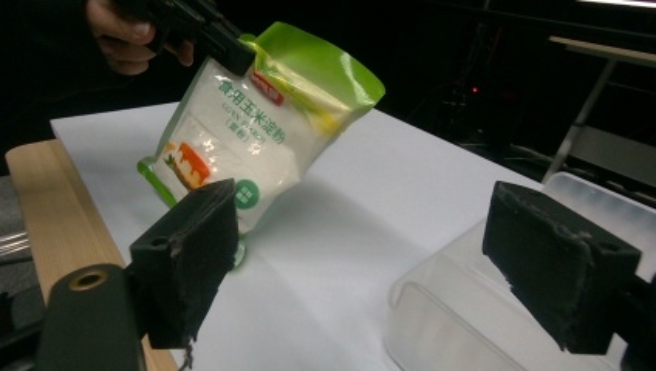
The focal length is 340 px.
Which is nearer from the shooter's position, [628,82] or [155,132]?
[155,132]

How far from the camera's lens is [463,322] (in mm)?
171

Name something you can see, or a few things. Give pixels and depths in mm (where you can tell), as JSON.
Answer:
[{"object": "pouch", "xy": [254, 132], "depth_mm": 275}, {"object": "clear container", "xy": [503, 309]}]

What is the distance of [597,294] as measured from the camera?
6.6 centimetres

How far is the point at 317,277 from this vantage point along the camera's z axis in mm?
303

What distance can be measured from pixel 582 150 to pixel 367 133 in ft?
4.76

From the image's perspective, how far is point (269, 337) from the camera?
9.83 inches

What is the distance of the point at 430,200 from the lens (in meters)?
0.42

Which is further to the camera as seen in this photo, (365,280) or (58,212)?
(58,212)

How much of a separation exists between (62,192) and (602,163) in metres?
1.88

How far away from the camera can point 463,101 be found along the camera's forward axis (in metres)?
1.96

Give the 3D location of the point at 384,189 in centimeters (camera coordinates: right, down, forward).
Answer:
(7.4, 0.5, 43.5)

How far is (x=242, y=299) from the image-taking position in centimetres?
27.5

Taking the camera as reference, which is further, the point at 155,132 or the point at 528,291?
the point at 155,132

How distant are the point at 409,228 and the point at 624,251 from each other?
12.39 inches

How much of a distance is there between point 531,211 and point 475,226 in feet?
0.77

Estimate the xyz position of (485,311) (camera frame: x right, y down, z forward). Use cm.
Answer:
(11.0, 8.9, 23.4)

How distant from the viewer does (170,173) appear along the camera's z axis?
11.99 inches
